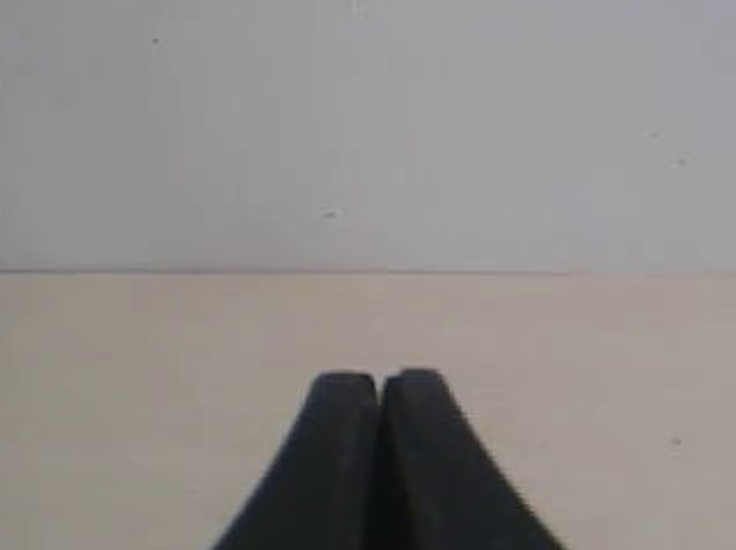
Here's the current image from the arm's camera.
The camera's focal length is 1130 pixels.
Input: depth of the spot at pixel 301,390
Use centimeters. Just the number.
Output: 64.0
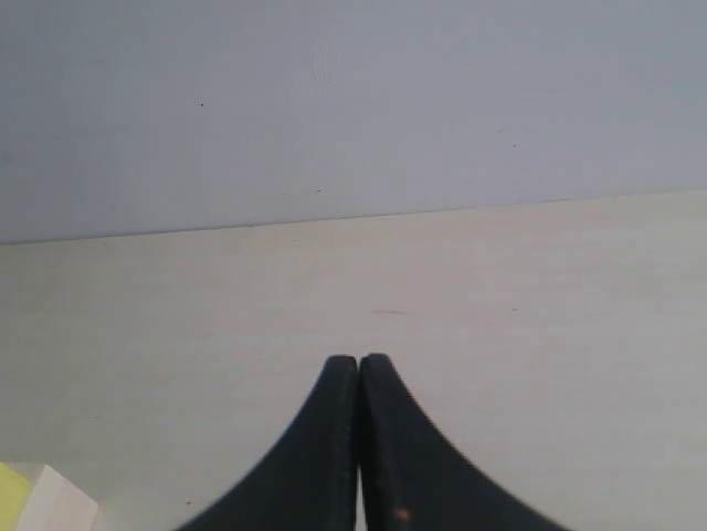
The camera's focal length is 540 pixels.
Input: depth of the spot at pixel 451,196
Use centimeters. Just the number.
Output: 61.2
